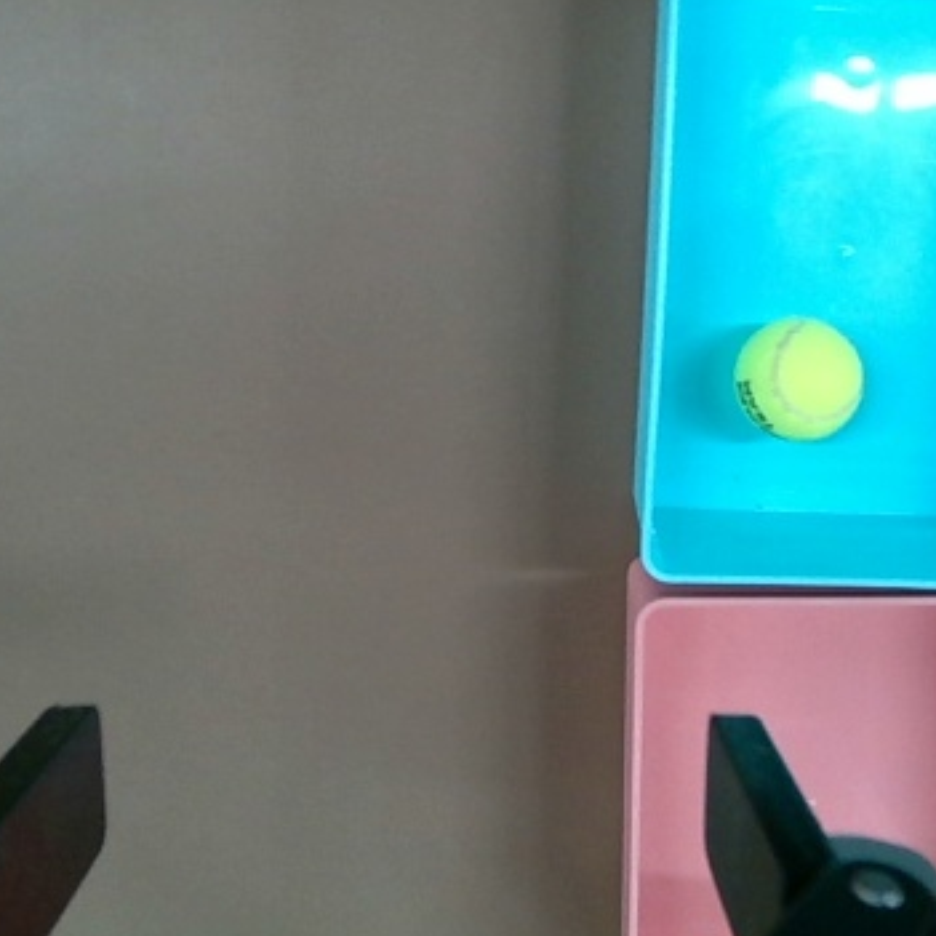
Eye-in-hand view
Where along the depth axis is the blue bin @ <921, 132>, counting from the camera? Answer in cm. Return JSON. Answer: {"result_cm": 57.2}
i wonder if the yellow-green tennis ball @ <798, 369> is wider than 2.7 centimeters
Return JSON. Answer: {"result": true}
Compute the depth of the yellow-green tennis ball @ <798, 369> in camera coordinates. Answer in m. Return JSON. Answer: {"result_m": 0.526}
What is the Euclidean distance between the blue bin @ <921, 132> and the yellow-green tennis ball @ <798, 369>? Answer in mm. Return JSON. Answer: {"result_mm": 163}
